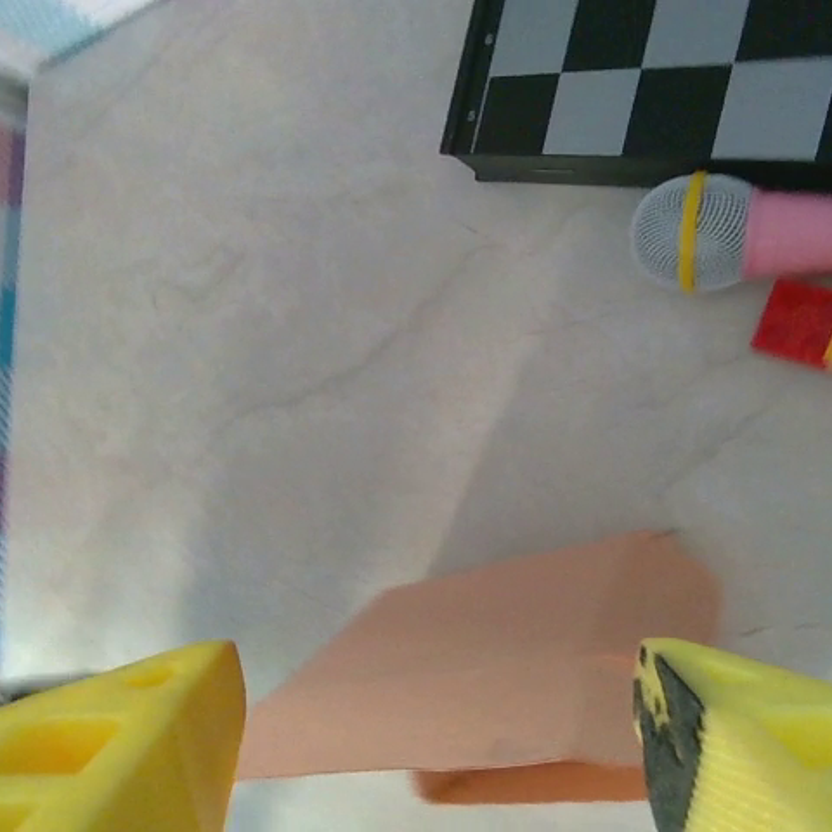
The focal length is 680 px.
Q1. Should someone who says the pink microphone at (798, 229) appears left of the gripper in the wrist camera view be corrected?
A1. Yes

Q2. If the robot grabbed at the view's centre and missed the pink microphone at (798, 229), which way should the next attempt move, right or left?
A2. Right

